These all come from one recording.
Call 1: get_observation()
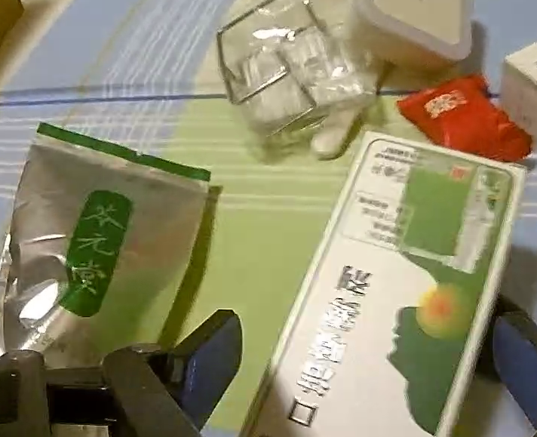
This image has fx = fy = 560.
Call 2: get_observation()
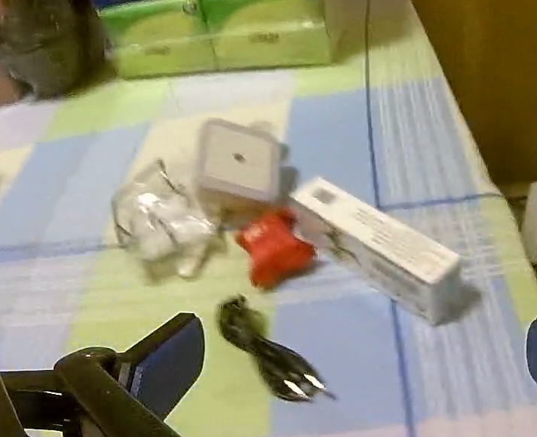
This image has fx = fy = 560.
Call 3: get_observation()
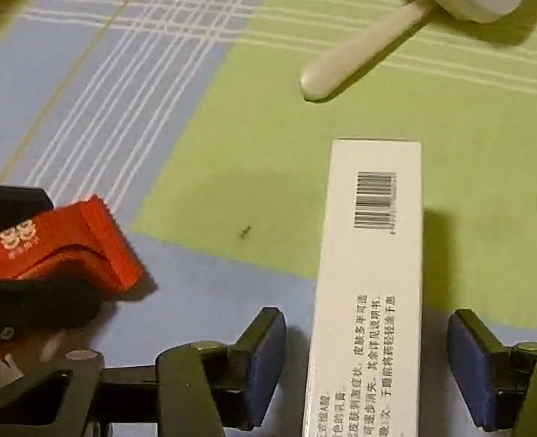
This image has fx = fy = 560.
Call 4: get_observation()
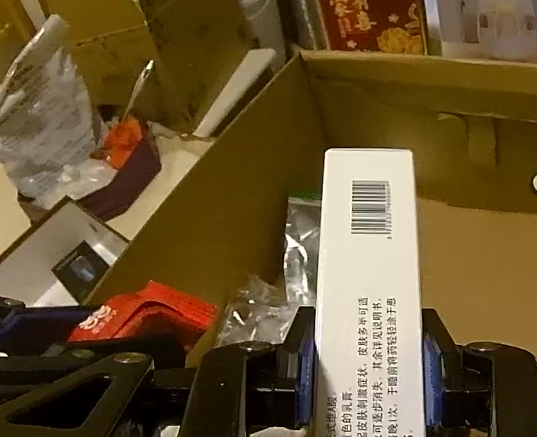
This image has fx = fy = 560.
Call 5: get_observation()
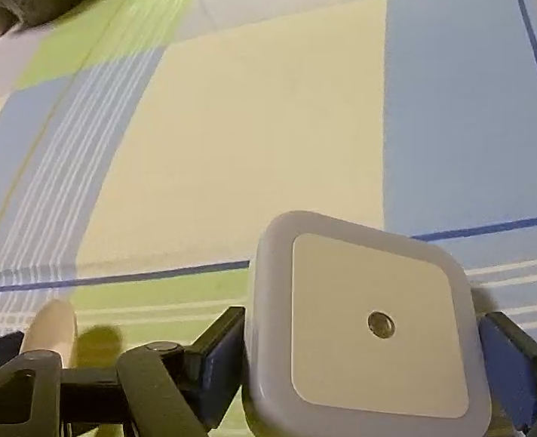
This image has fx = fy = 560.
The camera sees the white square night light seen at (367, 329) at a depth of 122 millimeters.
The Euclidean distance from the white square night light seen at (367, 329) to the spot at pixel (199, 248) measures 128 millimeters.
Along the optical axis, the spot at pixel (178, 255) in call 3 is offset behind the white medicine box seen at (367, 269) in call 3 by 71 millimeters.
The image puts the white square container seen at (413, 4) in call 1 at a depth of 252 millimeters.
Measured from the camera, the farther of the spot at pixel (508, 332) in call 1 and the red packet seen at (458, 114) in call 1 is the red packet seen at (458, 114) in call 1.
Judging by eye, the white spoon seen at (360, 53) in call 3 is 222 millimeters from the camera.
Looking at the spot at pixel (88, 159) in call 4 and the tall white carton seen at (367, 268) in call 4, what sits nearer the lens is the tall white carton seen at (367, 268) in call 4.
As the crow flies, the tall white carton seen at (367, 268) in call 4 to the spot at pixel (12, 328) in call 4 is 128 millimeters.
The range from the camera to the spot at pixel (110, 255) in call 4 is 873 millimeters.
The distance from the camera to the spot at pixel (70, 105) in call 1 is 323 millimeters.
